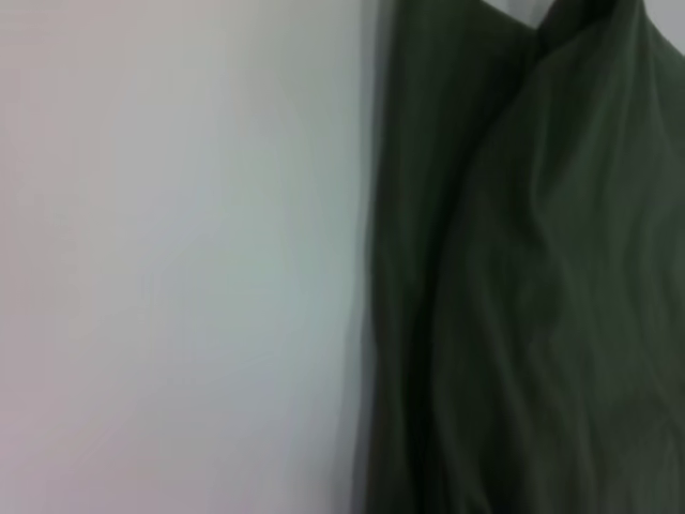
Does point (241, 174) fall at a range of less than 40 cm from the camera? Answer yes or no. yes
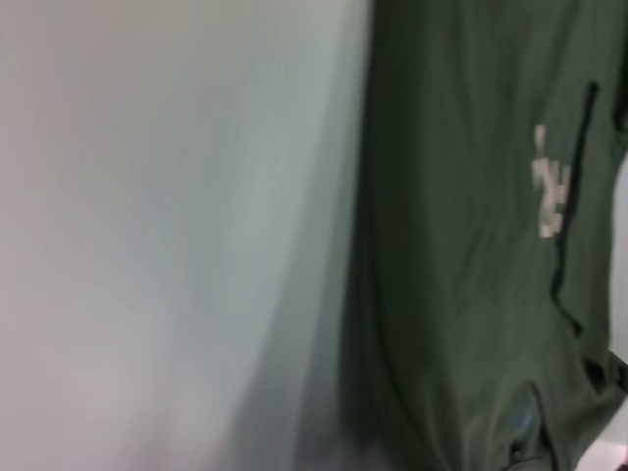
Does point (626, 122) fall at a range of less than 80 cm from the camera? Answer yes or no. yes
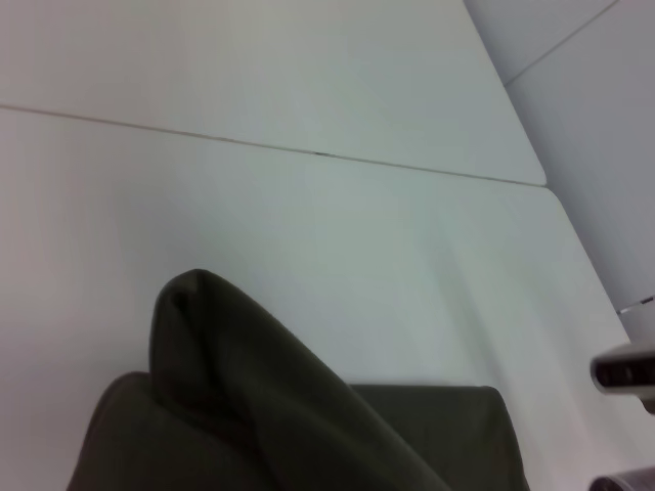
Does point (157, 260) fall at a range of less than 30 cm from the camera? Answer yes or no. no
